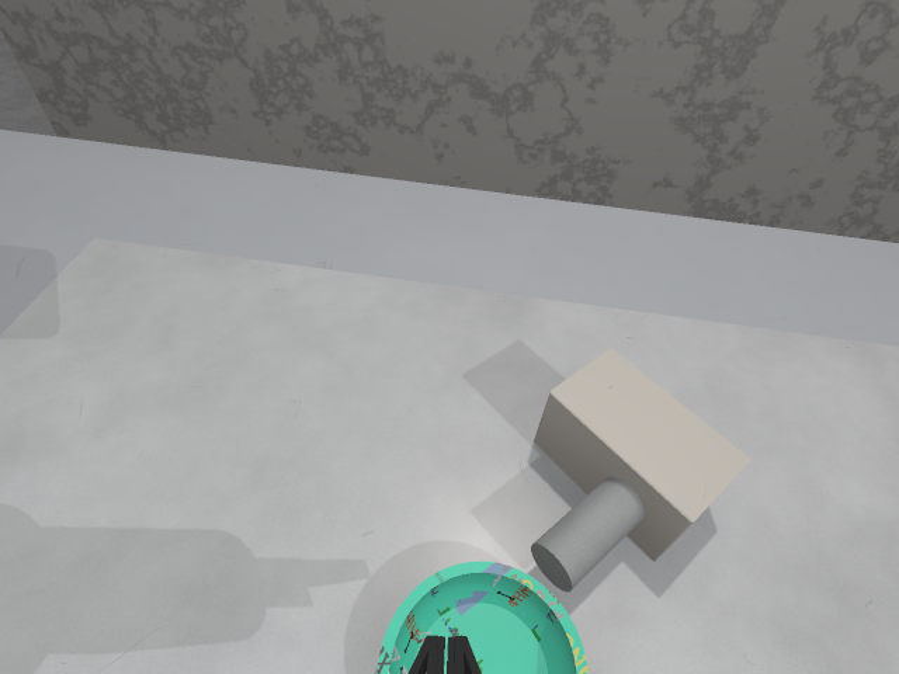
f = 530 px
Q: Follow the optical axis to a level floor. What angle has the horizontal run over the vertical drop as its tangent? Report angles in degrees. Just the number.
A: 42
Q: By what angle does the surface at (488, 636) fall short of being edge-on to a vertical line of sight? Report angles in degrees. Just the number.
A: 90
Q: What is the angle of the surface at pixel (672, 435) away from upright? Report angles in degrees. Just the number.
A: 90
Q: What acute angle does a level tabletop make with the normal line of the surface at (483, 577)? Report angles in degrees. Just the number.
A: 24
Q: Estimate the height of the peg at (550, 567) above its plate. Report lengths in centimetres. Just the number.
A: 4.1
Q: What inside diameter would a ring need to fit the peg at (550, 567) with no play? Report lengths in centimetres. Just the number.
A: 1.9
